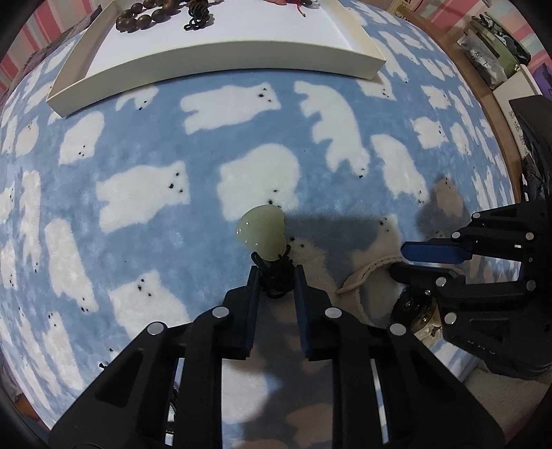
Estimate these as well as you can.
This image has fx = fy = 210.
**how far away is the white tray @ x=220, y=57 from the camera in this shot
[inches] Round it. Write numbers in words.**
five inches

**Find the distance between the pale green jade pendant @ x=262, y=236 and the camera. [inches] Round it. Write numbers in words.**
five inches

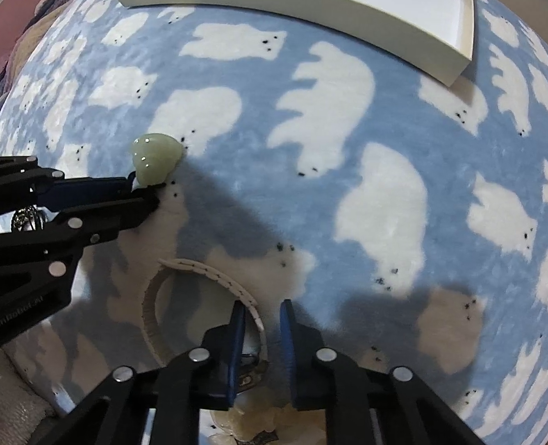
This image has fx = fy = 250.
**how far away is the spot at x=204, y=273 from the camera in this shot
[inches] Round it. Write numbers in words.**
five inches

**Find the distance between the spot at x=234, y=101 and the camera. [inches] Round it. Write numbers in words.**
six inches

